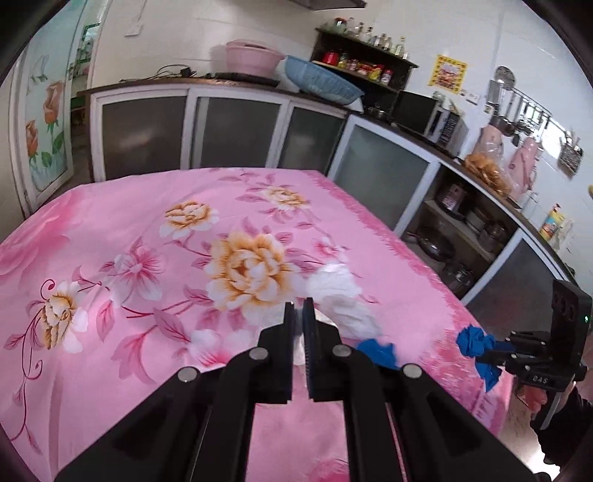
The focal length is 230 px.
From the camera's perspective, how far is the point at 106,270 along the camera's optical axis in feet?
0.66

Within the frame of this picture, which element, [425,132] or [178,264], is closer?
[178,264]

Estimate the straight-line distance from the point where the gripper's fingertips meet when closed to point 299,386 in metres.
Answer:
0.10

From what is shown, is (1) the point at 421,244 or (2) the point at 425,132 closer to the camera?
(2) the point at 425,132

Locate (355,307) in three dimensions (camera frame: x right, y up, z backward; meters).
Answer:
(0.065, -0.060, -0.239)

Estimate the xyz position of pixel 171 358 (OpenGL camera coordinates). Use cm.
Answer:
(-11.4, -9.7, -16.9)

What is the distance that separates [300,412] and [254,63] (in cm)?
140.3

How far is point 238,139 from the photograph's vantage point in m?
0.97

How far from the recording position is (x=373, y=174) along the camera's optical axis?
3.955 ft

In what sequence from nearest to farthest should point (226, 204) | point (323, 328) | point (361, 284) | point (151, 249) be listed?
point (323, 328), point (151, 249), point (361, 284), point (226, 204)

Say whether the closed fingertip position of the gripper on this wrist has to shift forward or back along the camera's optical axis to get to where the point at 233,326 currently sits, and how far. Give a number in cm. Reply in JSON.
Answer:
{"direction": "forward", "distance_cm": 8.8}

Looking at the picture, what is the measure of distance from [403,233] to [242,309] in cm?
115.6

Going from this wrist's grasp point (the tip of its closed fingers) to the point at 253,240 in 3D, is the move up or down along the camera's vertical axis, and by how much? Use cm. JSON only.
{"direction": "up", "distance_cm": 5.2}

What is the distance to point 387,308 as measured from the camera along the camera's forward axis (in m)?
0.30

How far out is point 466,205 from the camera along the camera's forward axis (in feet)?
3.50

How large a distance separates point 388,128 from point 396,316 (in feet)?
3.70

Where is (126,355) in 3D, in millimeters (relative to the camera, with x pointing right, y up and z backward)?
(-156, -95, -150)

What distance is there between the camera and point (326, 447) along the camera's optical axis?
14.3 centimetres

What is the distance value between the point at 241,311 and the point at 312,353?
6.70 inches

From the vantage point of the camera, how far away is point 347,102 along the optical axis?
114.8cm

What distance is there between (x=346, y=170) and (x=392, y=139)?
381 mm

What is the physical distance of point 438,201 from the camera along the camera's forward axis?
116.4 centimetres

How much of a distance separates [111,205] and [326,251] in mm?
368

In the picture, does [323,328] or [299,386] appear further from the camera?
[299,386]

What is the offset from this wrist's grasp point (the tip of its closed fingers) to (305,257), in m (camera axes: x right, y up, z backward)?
(0.014, 0.027, -0.202)

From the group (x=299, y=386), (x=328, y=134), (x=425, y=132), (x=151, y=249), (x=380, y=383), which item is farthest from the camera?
(x=328, y=134)

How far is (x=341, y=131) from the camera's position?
50.90 inches
